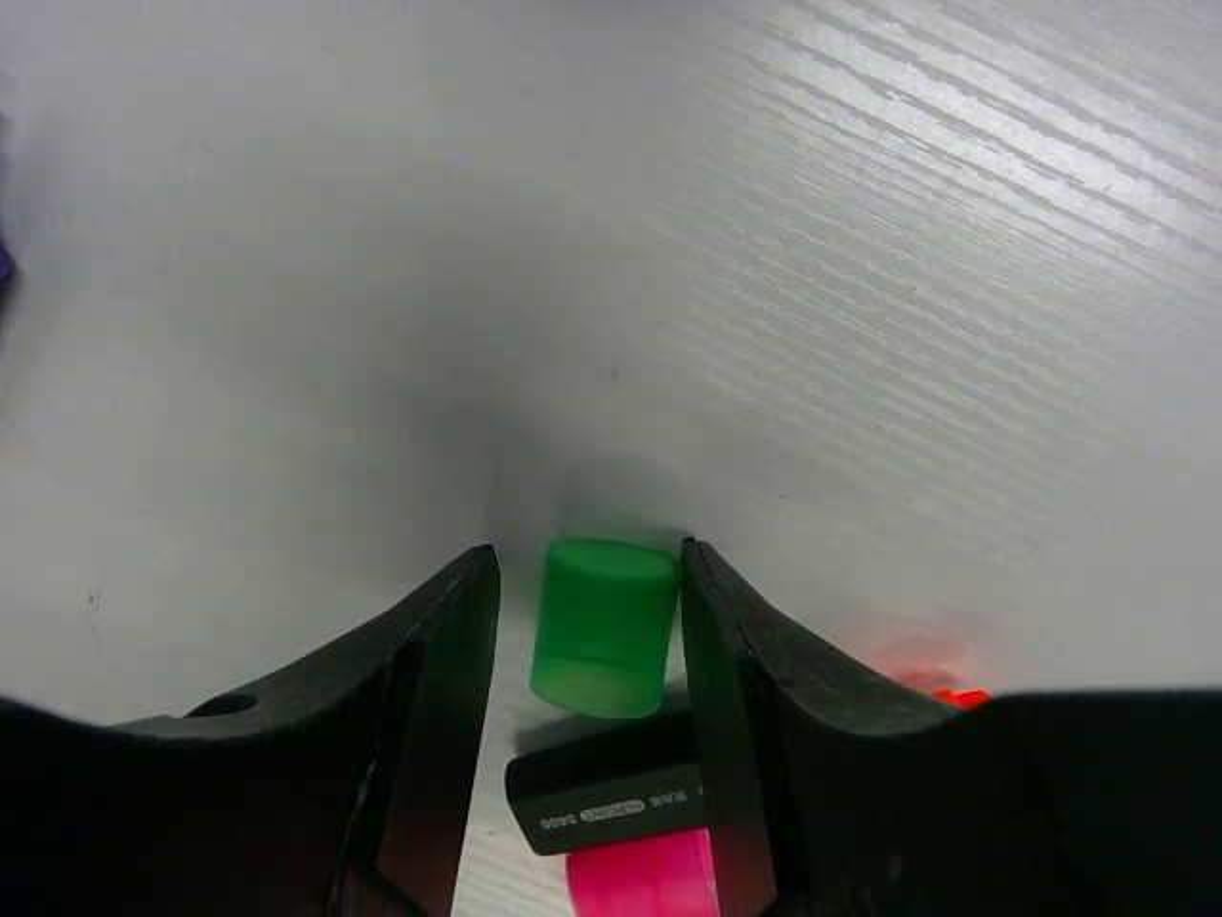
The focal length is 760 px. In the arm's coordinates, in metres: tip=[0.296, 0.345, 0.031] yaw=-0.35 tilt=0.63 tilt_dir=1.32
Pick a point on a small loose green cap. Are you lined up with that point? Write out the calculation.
Small loose green cap: pixel (606, 623)
Where the gripper would land if it went straight down: (588, 561)
Offset right in the image ≈ 0.005 m
Offset up in the image ≈ -0.006 m
Image right, in the arm's axes = (cos(yaw), sin(yaw)) = (cos(-0.35), sin(-0.35)) = (0.939, -0.343)
Image up, in the arm's axes = (-sin(yaw), cos(yaw)) = (0.343, 0.939)
Move = offset right * image right + offset up * image up = 0.005 * (0.939, -0.343) + (-0.006) * (0.343, 0.939) = (0.003, -0.007) m
Target = tip + move = (0.296, 0.345) + (0.003, -0.007) = (0.299, 0.338) m
Length of the move = sqrt(0.003^2 + (-0.007)^2) = 0.008 m
Lined up (within 0.02 m)? 0.008 < 0.02, so yes
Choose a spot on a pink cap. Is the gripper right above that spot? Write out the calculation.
Pink cap: pixel (650, 877)
Where the gripper would land if it went straight down: (588, 561)
Offset right in the image ≈ 0.012 m
Offset up in the image ≈ -0.069 m
Image right, in the arm's axes = (cos(yaw), sin(yaw)) = (cos(-0.35), sin(-0.35)) = (0.939, -0.343)
Image up, in the arm's axes = (-sin(yaw), cos(yaw)) = (0.343, 0.939)
Move = offset right * image right + offset up * image up = 0.012 * (0.939, -0.343) + (-0.069) * (0.343, 0.939) = (-0.012, -0.069) m
Target = tip + move = (0.296, 0.345) + (-0.012, -0.069) = (0.284, 0.276) m
Length of the move = sqrt((-0.012)^2 + (-0.069)^2) = 0.070 m
Lined up (within 0.02 m)? 0.070 >= 0.02, so no
